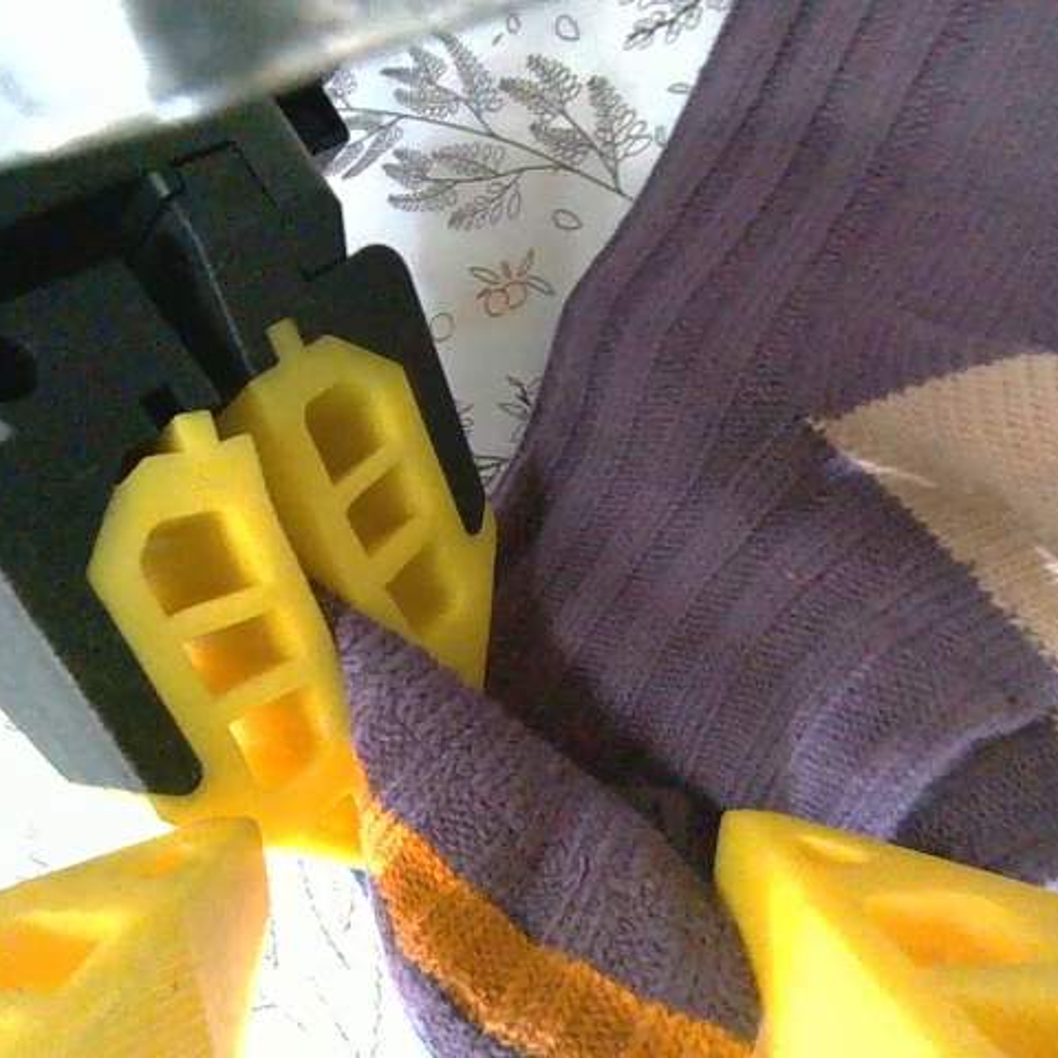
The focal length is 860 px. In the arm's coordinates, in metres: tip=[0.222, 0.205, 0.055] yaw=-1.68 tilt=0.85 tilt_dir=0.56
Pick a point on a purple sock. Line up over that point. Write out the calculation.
Purple sock: pixel (827, 265)
Where the gripper would land: (491, 856)
Error right in the image ≈ 0.032 m
Error up in the image ≈ 0.076 m
Image right, in the arm's axes = (cos(yaw), sin(yaw)) = (cos(-1.68), sin(-1.68)) = (-0.109, -0.994)
Image up, in the arm's axes = (-sin(yaw), cos(yaw)) = (0.994, -0.109)
Move = error right × image right + error up × image up = 0.032 × (-0.109, -0.994) + 0.076 × (0.994, -0.109) = (0.072, -0.040) m
Goal = tip + move = (0.222, 0.205) + (0.072, -0.040) = (0.294, 0.165) m
Distance to move = √(0.072² + (-0.040)²) = 0.082 m
Lined up before the move (within 0.02 m)? 0.082 ≥ 0.02, so no
